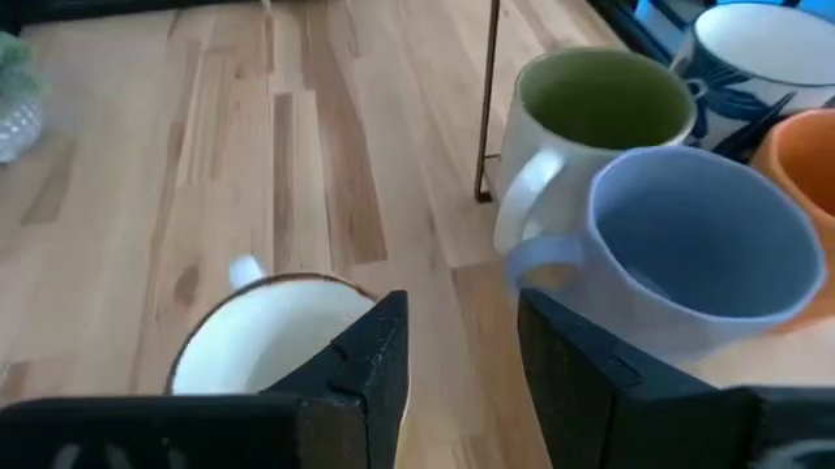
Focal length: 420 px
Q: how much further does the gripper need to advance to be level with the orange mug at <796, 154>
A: Roughly 0.124 meters.
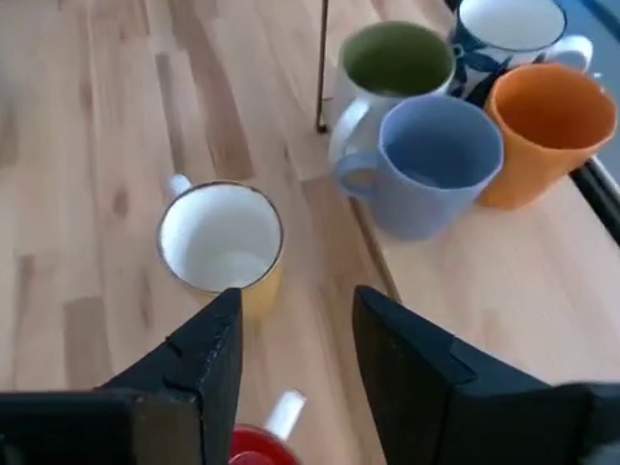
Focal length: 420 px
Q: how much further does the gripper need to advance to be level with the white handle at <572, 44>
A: Roughly 0.266 meters.
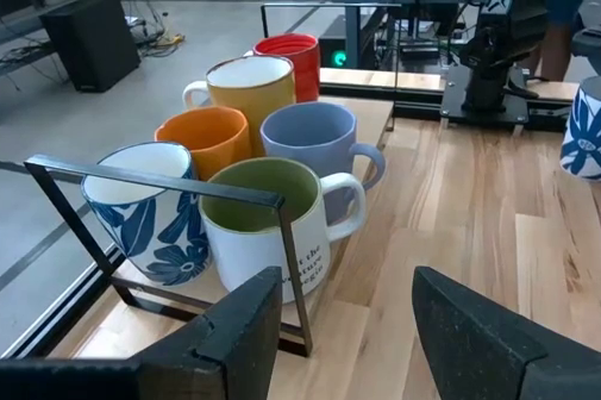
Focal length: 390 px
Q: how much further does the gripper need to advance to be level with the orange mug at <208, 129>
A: Roughly 0.304 meters.
